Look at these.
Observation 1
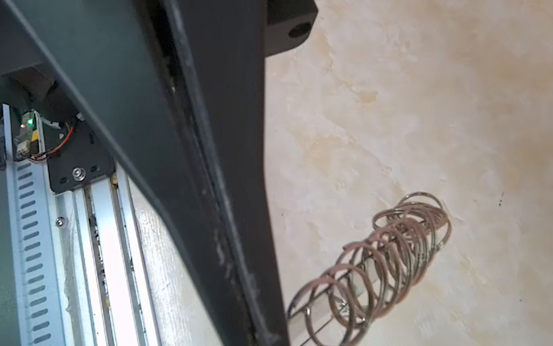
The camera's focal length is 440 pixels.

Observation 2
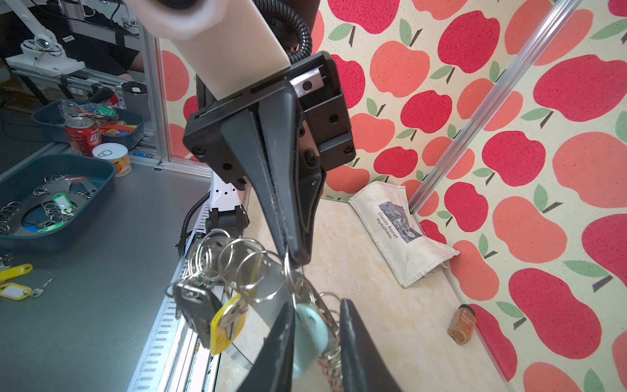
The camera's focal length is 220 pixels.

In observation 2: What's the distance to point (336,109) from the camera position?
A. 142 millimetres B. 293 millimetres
A.
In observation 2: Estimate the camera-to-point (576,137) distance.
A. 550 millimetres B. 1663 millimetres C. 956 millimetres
A.
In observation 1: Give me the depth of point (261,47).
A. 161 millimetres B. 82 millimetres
B.
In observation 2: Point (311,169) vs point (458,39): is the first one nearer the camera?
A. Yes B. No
A.
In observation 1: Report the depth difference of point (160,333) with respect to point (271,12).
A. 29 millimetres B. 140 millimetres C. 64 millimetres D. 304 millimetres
D.
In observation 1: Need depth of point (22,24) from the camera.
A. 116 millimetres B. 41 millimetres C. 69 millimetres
C.
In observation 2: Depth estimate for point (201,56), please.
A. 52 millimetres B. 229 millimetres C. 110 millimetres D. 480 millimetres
C.
